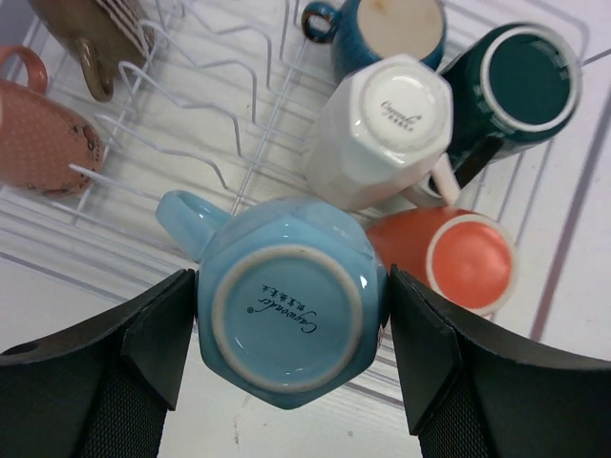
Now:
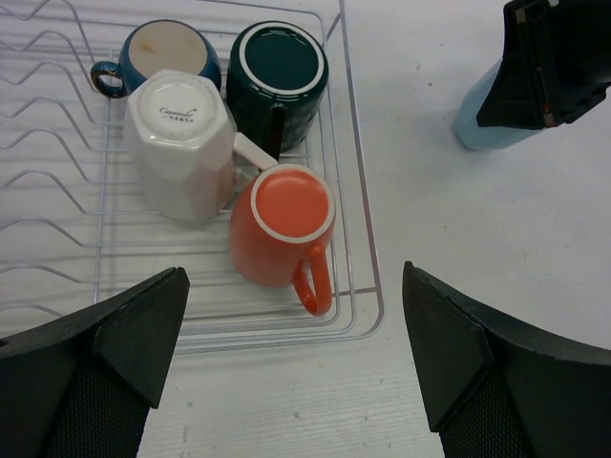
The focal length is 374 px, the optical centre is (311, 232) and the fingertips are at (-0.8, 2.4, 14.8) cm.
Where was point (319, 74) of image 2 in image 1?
[561, 117]
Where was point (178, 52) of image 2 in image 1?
[410, 23]
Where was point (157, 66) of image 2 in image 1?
[383, 33]
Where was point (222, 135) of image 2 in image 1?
[432, 157]
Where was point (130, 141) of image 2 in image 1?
[323, 111]
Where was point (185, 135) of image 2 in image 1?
[400, 146]
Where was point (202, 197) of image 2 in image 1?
[367, 199]
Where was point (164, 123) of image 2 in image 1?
[382, 122]
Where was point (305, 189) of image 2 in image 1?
[494, 262]
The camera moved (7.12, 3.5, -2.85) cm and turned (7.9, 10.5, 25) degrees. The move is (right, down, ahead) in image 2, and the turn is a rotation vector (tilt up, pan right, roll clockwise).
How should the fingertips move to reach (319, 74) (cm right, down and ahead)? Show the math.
Same point in image 1: (561, 117)
Lens distortion: small
Without the rotation = (561, 117) rotated by (-7.9, -10.5, -25) degrees = (415, 109)
Disparity in x = 415 - 319 = 96 px
Pixels from centre = 415 - 311 = 104 px
Depth = (focal length * move right - pixels from centre * move ahead) / disparity = (374 * 7.12 - 104 * (-2.85)) / 96 = (2662.88 - (-296.4)) / 96 = 2959.28 / 96 = 30.8 cm
Right of the camera = (x - centre x) * depth / focal length = (319 - 311) * 30.8 / 374 = 0.7 cm
Down from the camera = (y - centre y) * depth / focal length = (74 - 232) * 30.8 / 374 = -13.0 cm
From the fingertips = (right, down, depth) - fingertips = (0.7, -13.0, 30.8) - (-0.8, 2.4, 14.8) = (1.5, -15.4, 16.0) cm
Between the fingers? no
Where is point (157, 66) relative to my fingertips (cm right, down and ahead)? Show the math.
Same point in image 1: (383, 33)
Lens distortion: small
Without the rotation = (383, 33) rotated by (-7.9, -10.5, -25) degrees = (239, 97)
Disparity in x = 239 - 157 = 82 px
Pixels from centre = 239 - 311 = -72 px
Depth = (focal length * move right - pixels from centre * move ahead) / disparity = (374 * 7.12 - (-72) * (-2.85)) / 82 = (2662.88 - 205.2) / 82 = 2457.68 / 82 = 30.0 cm
Right of the camera: about -12.6 cm
Down from the camera: about -13.5 cm
From the fingertips = (right, down, depth) - fingertips = (-12.6, -13.5, 30.0) - (-0.8, 2.4, 14.8) = (-11.8, -15.9, 15.2) cm
Between the fingers? no
